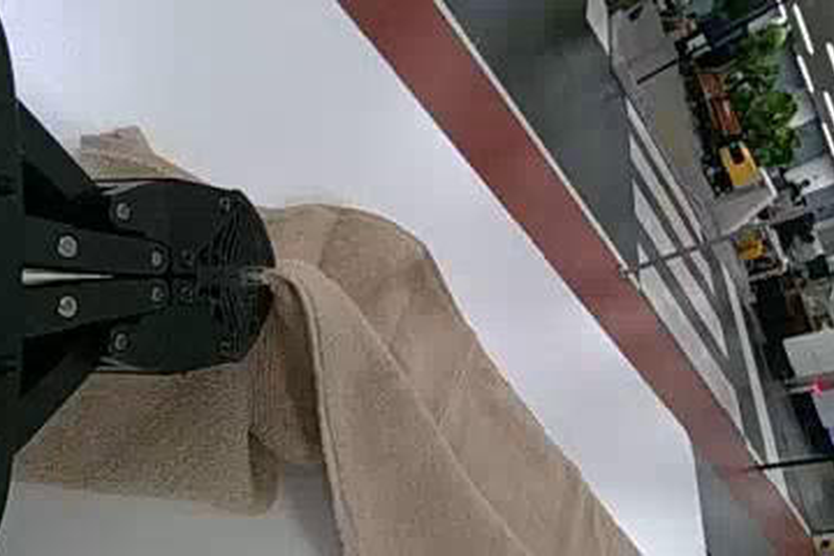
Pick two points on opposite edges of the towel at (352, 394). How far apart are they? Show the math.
Physical size: about 18.8 cm
Endpoints: (331, 489), (392, 223)
Apparent size = sqrt((392 - 331)^2 + (489 - 223)^2) = 273 px
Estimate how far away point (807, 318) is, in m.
7.17
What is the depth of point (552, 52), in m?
4.25
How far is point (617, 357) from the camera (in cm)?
71.6
